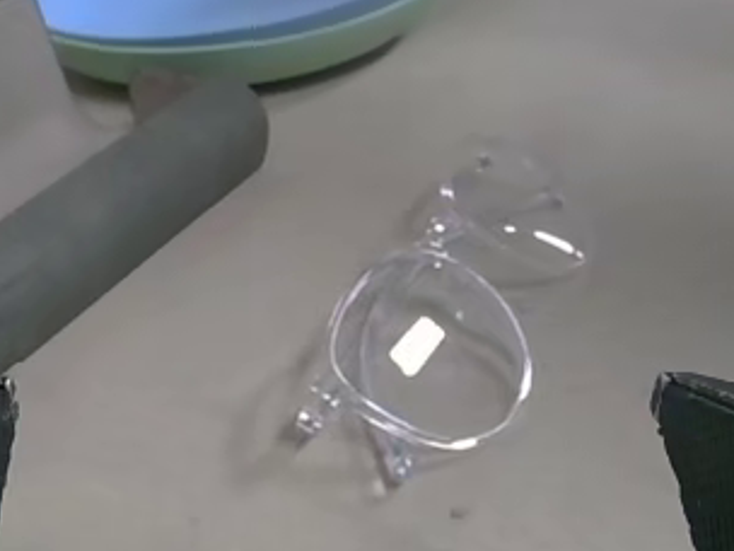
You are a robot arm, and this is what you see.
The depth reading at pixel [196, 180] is 285 mm.
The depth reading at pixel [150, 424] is 214 mm.
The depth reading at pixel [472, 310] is 243 mm.
